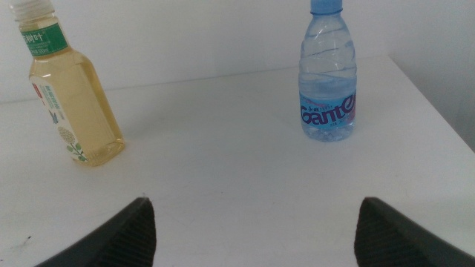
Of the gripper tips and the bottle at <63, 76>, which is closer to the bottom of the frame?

the gripper tips

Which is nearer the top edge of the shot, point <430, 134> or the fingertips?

point <430, 134>

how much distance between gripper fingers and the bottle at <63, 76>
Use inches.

13.2in

